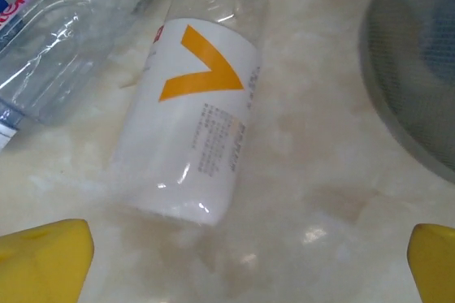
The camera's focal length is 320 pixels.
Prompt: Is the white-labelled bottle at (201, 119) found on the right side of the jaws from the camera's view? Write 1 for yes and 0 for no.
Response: 0

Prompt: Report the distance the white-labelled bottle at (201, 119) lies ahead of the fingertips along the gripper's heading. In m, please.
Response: 0.08

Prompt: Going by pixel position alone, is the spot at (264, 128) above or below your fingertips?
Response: above

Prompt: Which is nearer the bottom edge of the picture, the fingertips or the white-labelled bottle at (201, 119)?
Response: the fingertips

